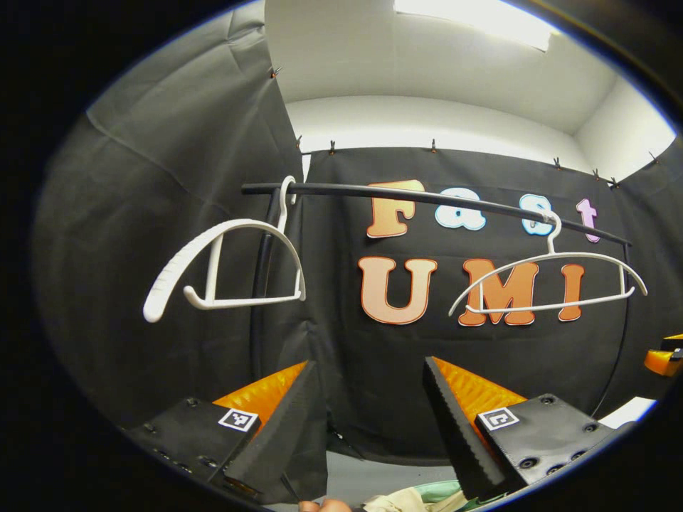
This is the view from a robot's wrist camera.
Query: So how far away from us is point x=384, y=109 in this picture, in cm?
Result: 154.5 cm
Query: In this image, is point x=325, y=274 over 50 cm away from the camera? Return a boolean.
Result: true
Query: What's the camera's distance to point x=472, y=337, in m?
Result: 0.721 m
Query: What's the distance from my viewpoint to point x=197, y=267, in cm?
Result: 44.4 cm
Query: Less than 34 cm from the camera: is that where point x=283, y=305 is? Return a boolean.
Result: false
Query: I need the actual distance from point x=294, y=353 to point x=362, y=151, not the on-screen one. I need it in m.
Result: 1.225 m
